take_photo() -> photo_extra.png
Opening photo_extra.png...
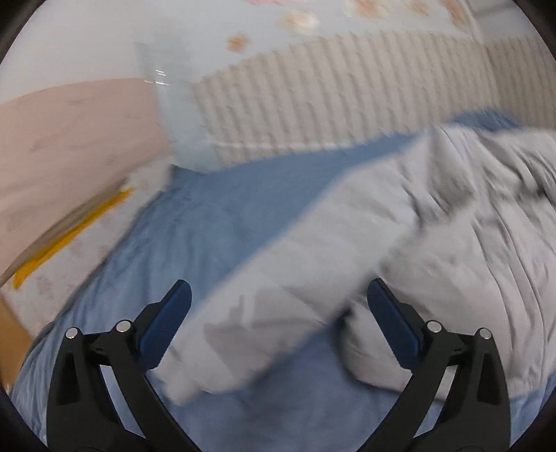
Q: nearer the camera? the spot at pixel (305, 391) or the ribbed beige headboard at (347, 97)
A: spot at pixel (305, 391)
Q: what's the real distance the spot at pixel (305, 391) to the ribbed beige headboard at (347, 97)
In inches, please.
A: 42.7
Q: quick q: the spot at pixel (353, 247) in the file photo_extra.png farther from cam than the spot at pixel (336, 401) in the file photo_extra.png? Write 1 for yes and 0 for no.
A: 1
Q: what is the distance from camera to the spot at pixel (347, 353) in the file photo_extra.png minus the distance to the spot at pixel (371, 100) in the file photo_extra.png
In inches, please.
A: -26.1
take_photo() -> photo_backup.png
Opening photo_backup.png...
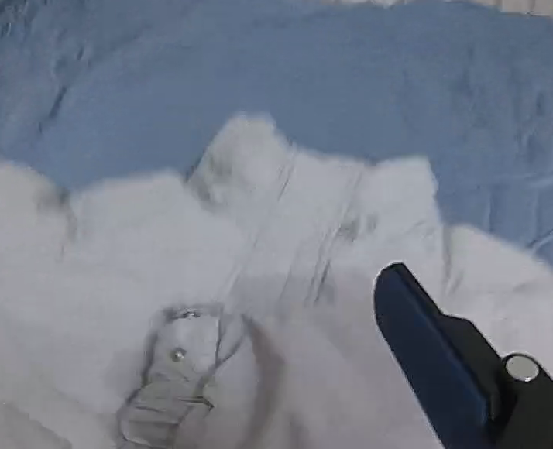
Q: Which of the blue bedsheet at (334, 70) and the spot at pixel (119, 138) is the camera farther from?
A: blue bedsheet at (334, 70)
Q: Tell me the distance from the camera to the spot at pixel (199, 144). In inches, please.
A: 22.2
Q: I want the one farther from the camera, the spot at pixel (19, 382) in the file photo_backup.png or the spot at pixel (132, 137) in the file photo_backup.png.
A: spot at pixel (132, 137) in the file photo_backup.png
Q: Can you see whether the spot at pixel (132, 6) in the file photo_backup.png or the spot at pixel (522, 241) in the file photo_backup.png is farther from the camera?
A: spot at pixel (132, 6) in the file photo_backup.png
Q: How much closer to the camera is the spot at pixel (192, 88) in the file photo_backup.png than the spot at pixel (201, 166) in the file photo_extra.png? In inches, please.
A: 20.3
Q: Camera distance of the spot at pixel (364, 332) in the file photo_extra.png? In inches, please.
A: 6.2
